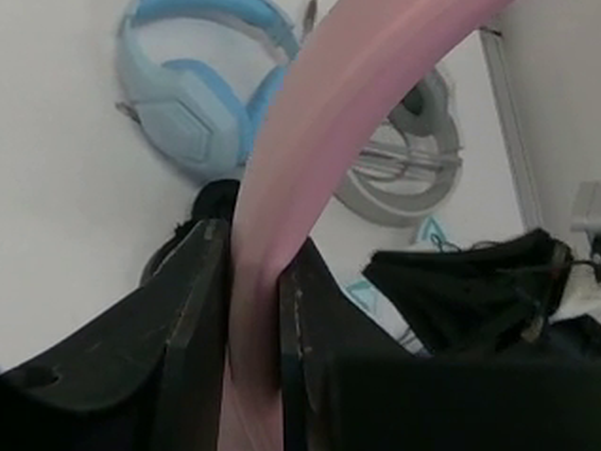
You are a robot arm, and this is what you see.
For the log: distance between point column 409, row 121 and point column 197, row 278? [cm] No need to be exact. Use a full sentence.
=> distance from point column 409, row 121 to point column 197, row 278 is roughly 79 cm
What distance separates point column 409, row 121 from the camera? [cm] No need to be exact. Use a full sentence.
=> Measured from the camera, point column 409, row 121 is 88 cm away.
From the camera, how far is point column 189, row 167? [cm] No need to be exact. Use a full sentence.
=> From the viewpoint of this photo, point column 189, row 167 is 72 cm away.
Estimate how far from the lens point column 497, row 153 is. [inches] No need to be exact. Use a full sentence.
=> The distance between the lens and point column 497, row 153 is 40 in.
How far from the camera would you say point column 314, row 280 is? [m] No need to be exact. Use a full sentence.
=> Point column 314, row 280 lies at roughly 0.11 m from the camera.
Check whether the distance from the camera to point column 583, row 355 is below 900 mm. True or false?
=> true
